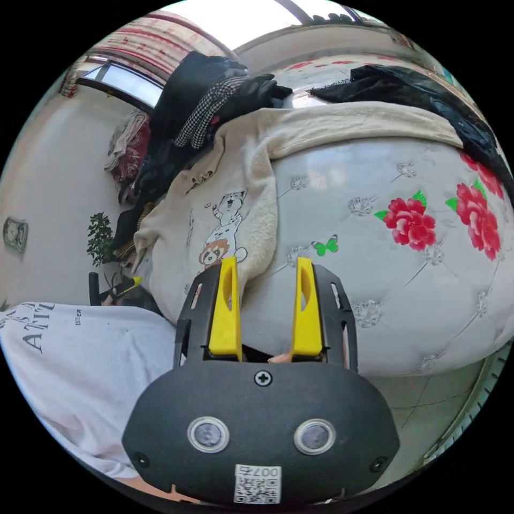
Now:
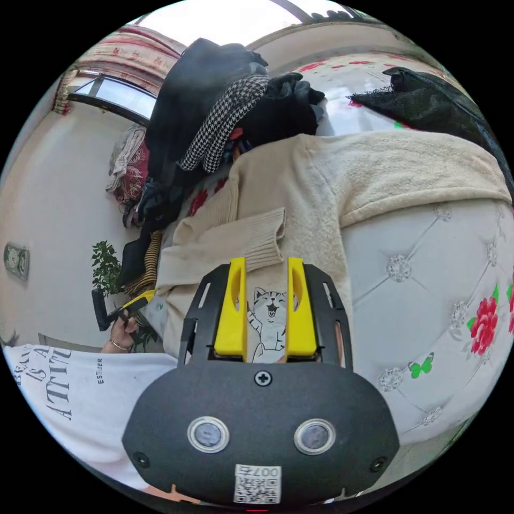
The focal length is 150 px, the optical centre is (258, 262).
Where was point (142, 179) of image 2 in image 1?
[140, 158]
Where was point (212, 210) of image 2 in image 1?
[194, 174]
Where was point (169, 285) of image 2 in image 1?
[155, 232]
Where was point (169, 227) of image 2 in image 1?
[160, 198]
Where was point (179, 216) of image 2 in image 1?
[169, 188]
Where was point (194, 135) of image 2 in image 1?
[185, 121]
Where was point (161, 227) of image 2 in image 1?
[153, 199]
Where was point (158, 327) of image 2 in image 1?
[142, 280]
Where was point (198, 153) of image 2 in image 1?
[188, 133]
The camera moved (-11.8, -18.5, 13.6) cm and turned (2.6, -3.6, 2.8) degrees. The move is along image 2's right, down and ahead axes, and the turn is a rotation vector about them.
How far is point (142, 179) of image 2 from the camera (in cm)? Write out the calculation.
Same point in image 1: (140, 158)
Lens distortion: too large to triangulate
Depth by eye ≈ 115.7 cm
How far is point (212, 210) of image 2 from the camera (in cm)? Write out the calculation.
Same point in image 1: (194, 174)
Lens distortion: too large to triangulate
Depth by eye ≈ 50.4 cm
